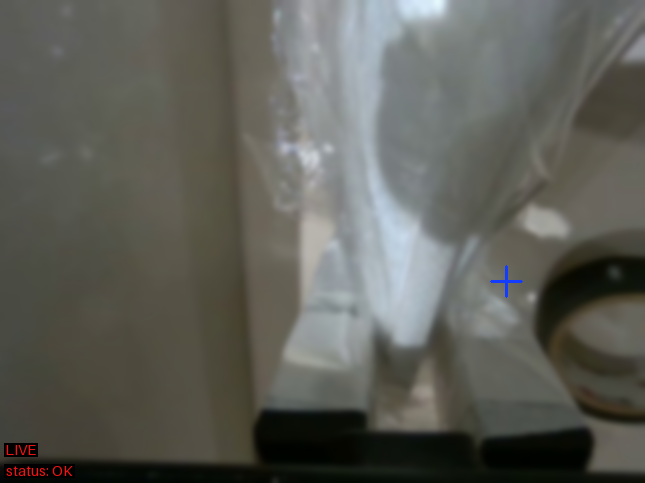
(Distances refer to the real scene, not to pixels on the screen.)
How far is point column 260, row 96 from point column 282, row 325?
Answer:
Around 4.6 inches
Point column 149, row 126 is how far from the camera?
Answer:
Around 7.9 inches
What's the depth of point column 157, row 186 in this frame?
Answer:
Around 8.2 inches
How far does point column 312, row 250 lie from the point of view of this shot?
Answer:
Around 8.2 inches
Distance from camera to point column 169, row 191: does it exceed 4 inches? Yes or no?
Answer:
Yes
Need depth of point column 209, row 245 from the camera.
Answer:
Around 8.5 inches
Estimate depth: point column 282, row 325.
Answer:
Around 9.3 inches
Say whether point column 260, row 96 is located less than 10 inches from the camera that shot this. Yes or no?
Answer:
Yes
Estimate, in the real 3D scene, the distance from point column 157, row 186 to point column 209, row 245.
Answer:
Around 1.4 inches
